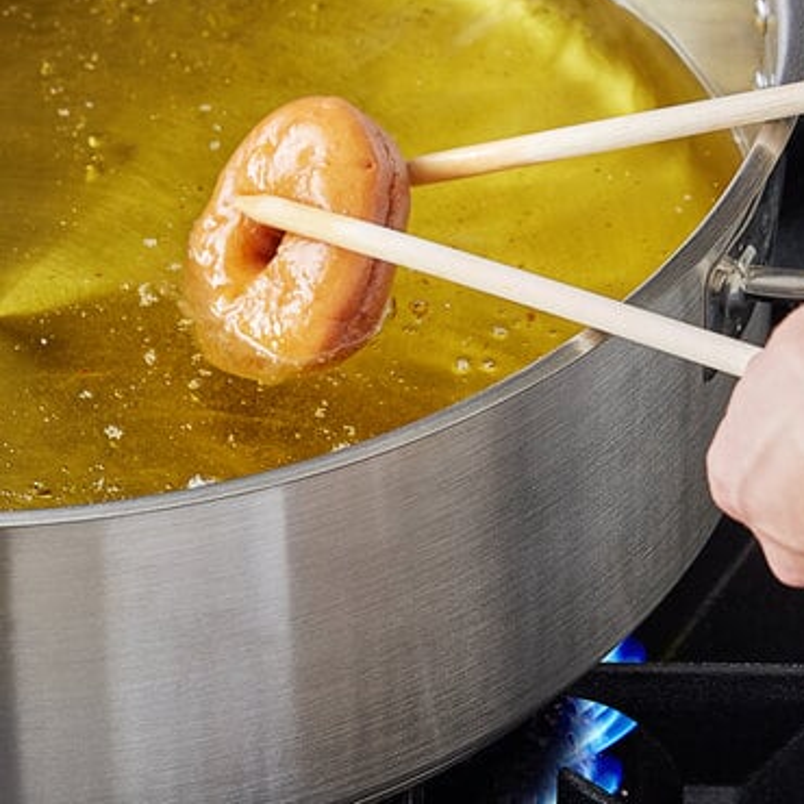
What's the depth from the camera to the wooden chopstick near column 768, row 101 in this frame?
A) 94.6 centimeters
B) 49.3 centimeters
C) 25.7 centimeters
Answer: A
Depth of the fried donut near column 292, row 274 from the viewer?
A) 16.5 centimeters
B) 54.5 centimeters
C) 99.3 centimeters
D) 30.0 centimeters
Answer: C
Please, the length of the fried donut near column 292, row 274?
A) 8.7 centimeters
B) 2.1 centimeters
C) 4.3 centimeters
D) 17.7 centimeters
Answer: A
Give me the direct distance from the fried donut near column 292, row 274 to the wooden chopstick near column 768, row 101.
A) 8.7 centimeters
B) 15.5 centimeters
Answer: B
